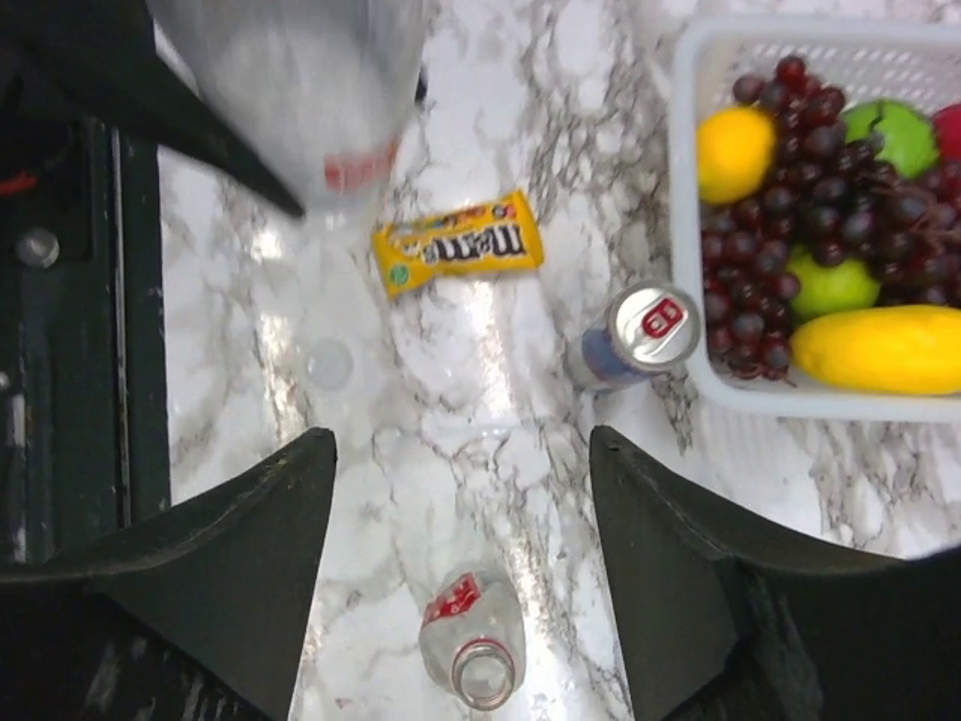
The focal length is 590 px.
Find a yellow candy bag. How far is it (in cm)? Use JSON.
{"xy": [488, 236], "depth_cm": 43.7}
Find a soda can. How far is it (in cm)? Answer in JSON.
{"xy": [646, 334], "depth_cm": 31.9}
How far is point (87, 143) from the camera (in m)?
0.453
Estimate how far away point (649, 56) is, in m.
0.495
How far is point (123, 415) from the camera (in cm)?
43.3
